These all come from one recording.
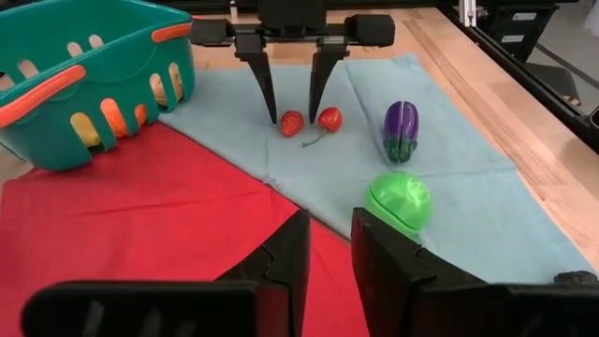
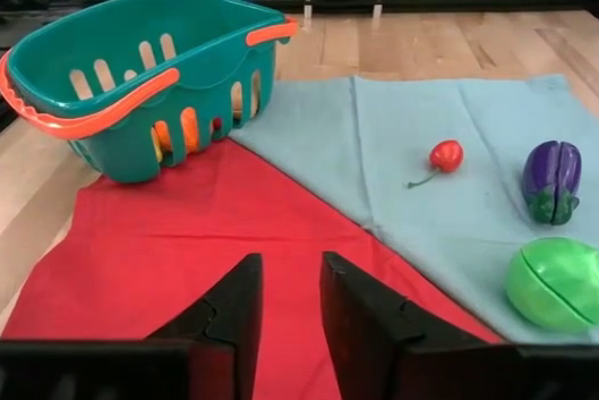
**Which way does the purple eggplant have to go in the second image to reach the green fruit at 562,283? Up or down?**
Down.

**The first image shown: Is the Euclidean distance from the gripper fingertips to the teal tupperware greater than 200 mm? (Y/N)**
Y.

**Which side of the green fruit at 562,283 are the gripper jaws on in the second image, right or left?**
Left.

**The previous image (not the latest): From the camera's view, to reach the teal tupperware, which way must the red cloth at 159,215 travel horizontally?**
Left.

